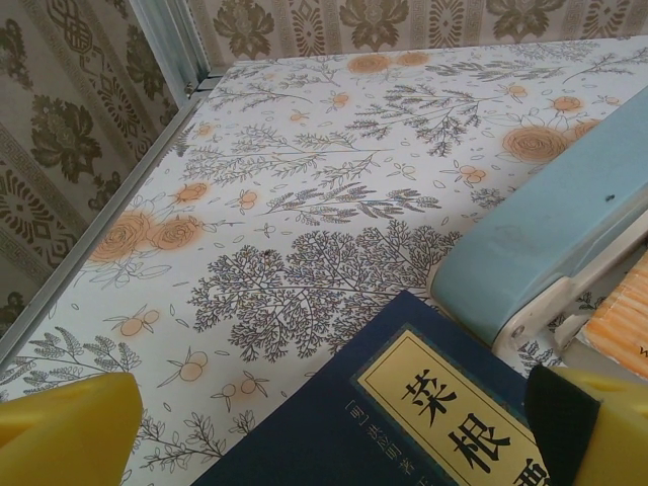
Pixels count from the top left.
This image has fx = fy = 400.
So how far away from us is the surface at [444, 135] in this picture?
(A) 120 mm
(B) 280 mm
(C) 183 mm
B
Is the surface at [351, 258] at a shallower depth than the navy book at [435, 415]?
(A) Yes
(B) No
B
Distance between the pale blue case at [567, 233] and the navy book at [435, 415] please
(A) 175 mm
(B) 796 mm
(C) 82 mm
(D) 374 mm
C
